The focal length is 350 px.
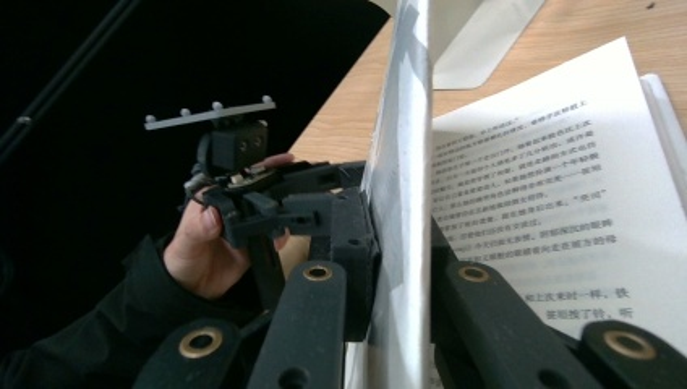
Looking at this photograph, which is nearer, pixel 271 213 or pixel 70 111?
pixel 271 213

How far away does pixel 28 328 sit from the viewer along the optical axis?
3.102 feet

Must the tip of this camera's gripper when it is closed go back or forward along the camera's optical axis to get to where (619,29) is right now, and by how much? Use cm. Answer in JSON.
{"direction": "forward", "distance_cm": 9.7}

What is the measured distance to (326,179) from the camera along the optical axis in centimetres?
27.0

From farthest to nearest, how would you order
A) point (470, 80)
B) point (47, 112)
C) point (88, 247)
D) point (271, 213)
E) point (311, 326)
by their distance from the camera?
point (88, 247) → point (47, 112) → point (470, 80) → point (271, 213) → point (311, 326)

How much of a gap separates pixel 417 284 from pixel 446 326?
0.014 metres

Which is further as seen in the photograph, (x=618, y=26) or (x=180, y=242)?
(x=180, y=242)

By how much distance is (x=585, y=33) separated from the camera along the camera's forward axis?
0.229 m

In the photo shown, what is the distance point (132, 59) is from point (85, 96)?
143 millimetres

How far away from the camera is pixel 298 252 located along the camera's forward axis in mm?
349

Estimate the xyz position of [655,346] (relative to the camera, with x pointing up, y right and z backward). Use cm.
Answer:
(-2.3, 4.8, -5.3)

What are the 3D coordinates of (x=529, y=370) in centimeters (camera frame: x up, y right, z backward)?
(-2.5, 2.7, -5.0)

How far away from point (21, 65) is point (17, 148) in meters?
0.190

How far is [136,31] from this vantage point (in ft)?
2.708

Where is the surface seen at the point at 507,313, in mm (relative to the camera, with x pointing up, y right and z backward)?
(-21, 29, -63)

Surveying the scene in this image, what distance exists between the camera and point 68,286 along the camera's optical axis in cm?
94.4

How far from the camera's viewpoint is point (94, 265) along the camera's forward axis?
94.8cm

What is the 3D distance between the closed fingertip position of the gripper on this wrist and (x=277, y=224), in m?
0.102

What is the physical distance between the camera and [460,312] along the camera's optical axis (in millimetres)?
66

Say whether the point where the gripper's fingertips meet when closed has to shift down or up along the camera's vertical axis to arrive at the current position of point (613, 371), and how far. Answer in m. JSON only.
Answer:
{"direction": "down", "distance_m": 0.019}

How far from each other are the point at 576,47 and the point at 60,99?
101.9 cm

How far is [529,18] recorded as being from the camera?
0.283 m

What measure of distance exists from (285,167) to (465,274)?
22.6cm

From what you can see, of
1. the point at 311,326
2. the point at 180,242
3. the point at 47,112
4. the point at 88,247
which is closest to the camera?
the point at 311,326

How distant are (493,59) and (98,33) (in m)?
0.905

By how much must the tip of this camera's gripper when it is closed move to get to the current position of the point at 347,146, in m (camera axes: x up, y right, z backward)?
(0.060, -0.004, -0.286)
